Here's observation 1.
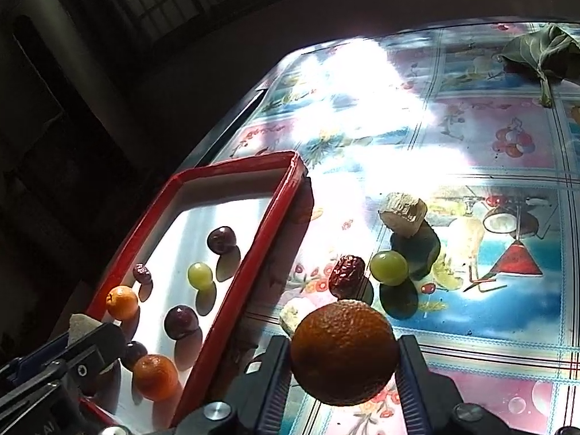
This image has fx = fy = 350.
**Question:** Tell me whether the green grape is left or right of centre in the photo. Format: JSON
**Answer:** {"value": "right"}

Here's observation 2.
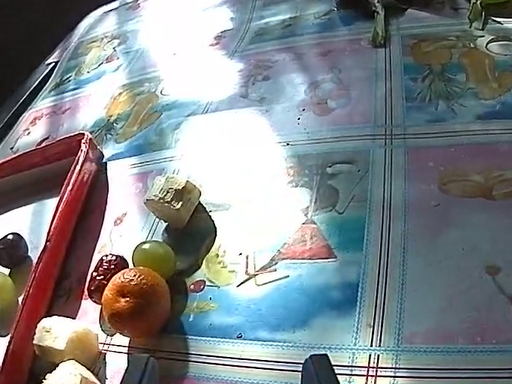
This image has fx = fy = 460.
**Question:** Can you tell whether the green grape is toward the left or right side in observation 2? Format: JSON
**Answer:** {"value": "left"}

